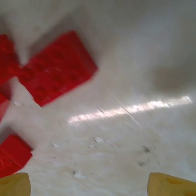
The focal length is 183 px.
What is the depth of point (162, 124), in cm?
13.6
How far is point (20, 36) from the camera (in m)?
0.132
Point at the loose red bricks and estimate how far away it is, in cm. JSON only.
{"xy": [55, 67], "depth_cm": 11.4}
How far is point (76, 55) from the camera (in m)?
0.107
